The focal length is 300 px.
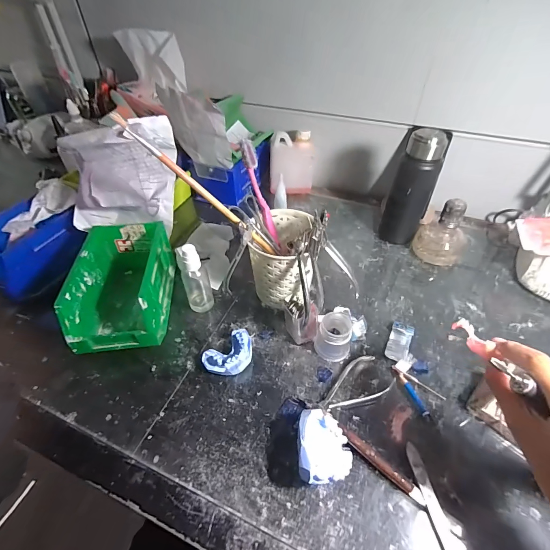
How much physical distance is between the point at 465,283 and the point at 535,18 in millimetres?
603

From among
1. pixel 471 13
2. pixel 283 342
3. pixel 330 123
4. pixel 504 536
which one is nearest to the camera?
pixel 504 536

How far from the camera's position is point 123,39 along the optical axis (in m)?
0.565

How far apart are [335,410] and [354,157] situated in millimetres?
498

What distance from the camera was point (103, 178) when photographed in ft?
1.378

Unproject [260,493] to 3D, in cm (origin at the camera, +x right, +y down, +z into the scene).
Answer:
(-1.4, 20.6, 28.5)

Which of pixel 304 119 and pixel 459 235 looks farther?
pixel 304 119

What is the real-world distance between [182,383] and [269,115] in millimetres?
555

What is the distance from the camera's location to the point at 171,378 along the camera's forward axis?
364 millimetres

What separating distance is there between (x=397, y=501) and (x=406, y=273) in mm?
315

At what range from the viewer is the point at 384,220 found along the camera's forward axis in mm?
532

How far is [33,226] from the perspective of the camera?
18.39 inches

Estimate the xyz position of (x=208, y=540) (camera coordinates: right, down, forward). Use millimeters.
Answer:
(-58, 233, 265)

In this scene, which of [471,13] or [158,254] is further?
[471,13]

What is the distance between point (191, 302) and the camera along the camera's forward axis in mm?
435

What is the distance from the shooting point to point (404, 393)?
0.354 m

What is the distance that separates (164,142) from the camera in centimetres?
41.4

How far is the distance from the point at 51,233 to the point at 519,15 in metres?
0.994

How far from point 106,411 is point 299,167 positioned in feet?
1.751

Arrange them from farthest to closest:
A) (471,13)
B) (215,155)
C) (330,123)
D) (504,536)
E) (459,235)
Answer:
(471,13) → (330,123) → (215,155) → (459,235) → (504,536)

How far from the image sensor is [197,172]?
1.925 feet

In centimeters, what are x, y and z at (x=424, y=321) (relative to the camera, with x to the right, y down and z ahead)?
(21.0, 6.5, 42.5)
